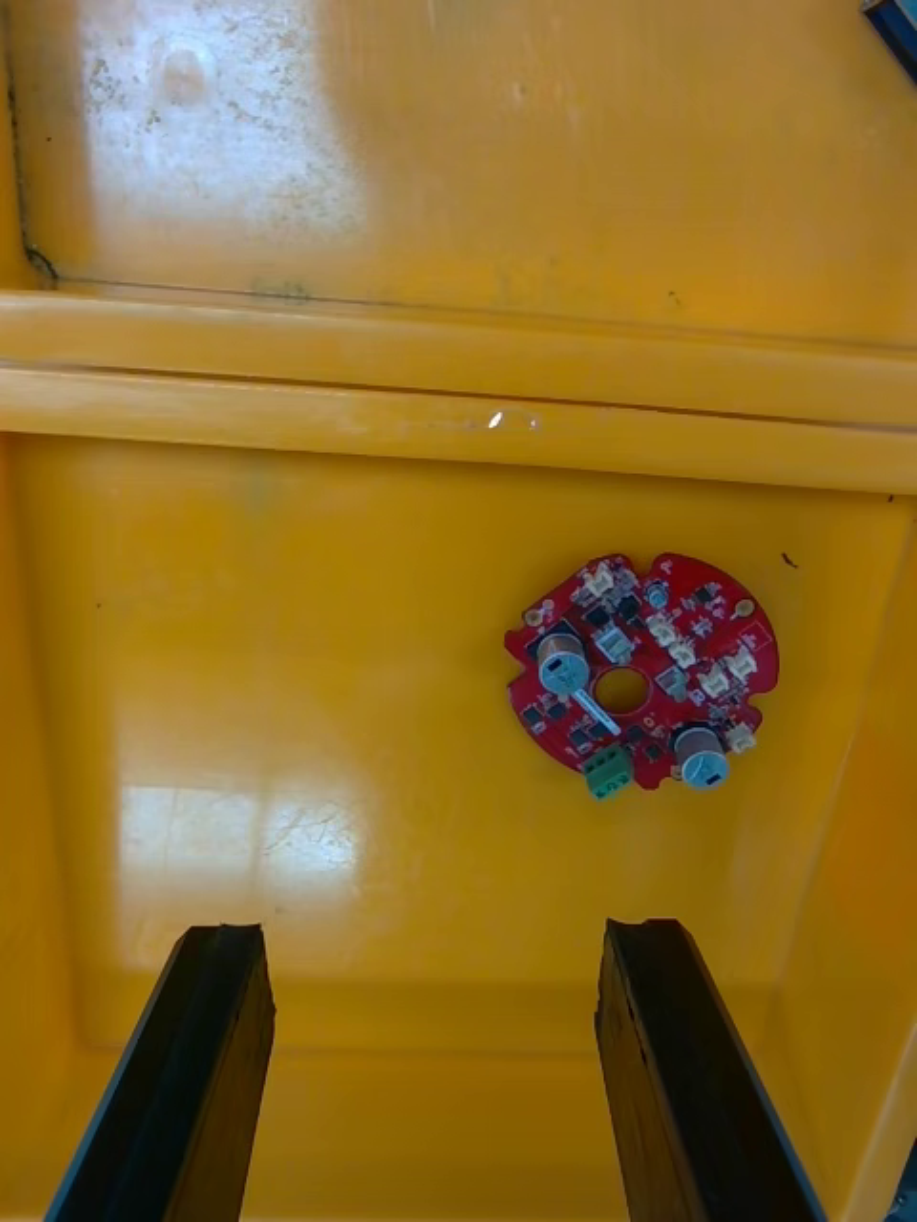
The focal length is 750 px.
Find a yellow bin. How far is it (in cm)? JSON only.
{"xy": [291, 388], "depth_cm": 17.1}
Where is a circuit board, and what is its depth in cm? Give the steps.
Location: (696, 642)
Edges: (518, 717), (764, 617)
Apparent size = √((764 - 518)² + (717 - 617)²) = 266 px
Physical size ≈ 9.0 cm
Depth = focal length · physical size / apparent size = 750 · 9.0 / 266 = 25.4 cm
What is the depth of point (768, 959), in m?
0.321
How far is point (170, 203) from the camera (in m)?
0.216
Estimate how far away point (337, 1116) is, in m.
0.305
